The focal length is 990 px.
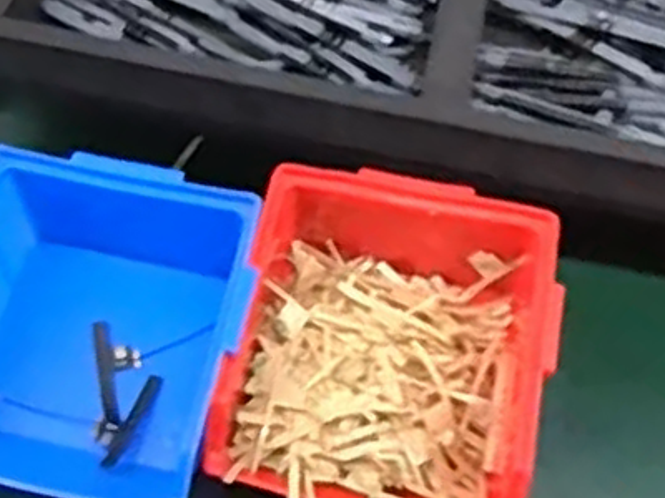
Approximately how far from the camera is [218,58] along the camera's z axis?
1.451 ft

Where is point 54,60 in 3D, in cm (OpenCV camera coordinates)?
(-12.7, -8.6, 44.5)

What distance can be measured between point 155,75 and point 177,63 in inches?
0.48

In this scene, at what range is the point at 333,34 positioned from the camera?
463mm

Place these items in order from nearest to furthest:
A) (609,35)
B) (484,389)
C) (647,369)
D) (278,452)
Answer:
(278,452) < (484,389) < (609,35) < (647,369)

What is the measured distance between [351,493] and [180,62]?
199 millimetres

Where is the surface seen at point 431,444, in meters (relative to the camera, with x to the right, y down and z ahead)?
(0.039, 0.078, 0.399)

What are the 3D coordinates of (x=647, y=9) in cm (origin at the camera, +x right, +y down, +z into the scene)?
(14.9, -11.4, 48.7)

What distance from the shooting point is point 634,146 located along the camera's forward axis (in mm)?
432

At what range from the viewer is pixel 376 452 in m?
0.391

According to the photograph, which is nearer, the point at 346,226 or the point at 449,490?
the point at 449,490

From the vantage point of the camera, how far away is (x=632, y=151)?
0.432m

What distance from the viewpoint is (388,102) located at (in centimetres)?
42.9

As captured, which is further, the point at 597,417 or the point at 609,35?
the point at 597,417

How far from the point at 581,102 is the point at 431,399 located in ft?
0.494

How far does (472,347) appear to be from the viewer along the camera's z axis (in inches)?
17.19

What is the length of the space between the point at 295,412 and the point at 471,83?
0.166 meters

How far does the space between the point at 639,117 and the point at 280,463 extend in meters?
0.218

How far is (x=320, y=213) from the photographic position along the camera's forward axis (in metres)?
0.477

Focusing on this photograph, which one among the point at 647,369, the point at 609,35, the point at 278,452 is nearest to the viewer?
the point at 278,452

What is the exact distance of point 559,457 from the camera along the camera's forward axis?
610 mm

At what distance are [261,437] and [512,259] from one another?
0.450 ft

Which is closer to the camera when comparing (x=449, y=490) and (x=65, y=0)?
(x=449, y=490)
